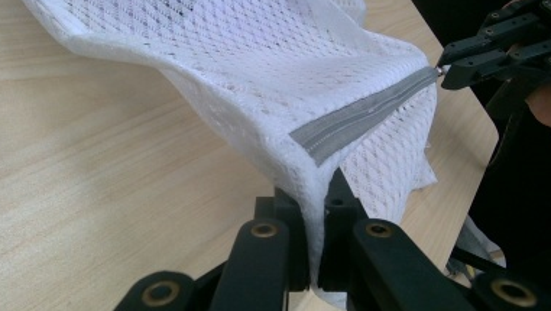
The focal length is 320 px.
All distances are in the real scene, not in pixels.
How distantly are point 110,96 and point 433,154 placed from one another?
1.062ft

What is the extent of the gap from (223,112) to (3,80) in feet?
0.349

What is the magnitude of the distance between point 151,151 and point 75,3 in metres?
0.080

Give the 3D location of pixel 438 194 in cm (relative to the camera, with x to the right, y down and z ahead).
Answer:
(17.0, 4.1, 32.5)

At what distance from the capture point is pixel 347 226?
0.262 feet

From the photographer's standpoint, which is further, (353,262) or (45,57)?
(45,57)

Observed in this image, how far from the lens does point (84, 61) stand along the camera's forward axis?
16.5 cm

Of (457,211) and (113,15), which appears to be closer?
(113,15)

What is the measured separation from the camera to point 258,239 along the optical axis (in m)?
0.069

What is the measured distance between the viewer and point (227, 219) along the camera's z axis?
179mm

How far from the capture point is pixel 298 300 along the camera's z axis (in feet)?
0.603

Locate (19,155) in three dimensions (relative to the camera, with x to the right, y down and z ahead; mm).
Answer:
(-111, 0, 135)

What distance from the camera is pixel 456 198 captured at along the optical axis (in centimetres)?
34.5

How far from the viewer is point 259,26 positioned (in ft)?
0.719

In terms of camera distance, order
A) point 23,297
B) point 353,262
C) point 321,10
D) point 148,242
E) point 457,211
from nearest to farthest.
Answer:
point 353,262, point 23,297, point 148,242, point 321,10, point 457,211

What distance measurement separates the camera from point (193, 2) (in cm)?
19.5

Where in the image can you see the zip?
[360, 123]

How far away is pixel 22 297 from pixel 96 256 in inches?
1.08
